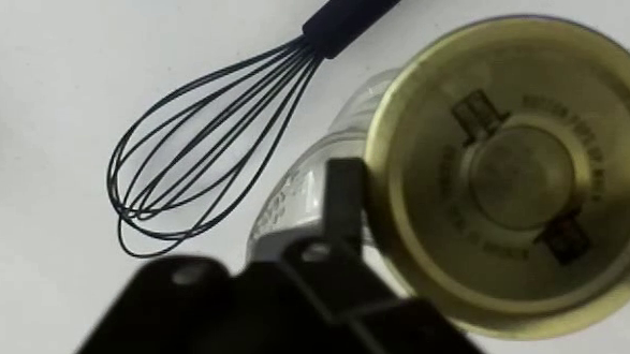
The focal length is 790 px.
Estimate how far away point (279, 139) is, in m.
0.405
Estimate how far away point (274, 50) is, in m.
0.386
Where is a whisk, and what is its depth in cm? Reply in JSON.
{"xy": [199, 143], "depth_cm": 41.8}
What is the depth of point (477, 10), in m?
0.373
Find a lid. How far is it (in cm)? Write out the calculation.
Pixel: (524, 148)
Opposite edges: (505, 336), (539, 17)
Apparent size = sqrt((539 - 505)^2 + (336 - 17)^2) = 321 px
Physical size ≈ 6.2 cm
Depth = focal length * physical size / apparent size = 790 * 6.2 / 321 = 15.3 cm
